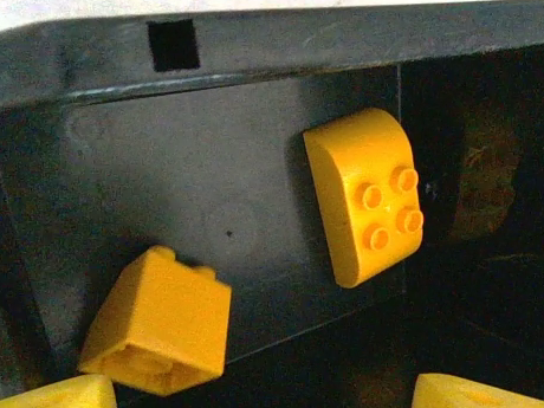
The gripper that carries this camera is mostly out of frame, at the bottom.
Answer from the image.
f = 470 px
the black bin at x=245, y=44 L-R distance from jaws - left: 0.3 centimeters
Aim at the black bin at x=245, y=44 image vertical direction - up
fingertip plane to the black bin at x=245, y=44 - 1.0 centimeters
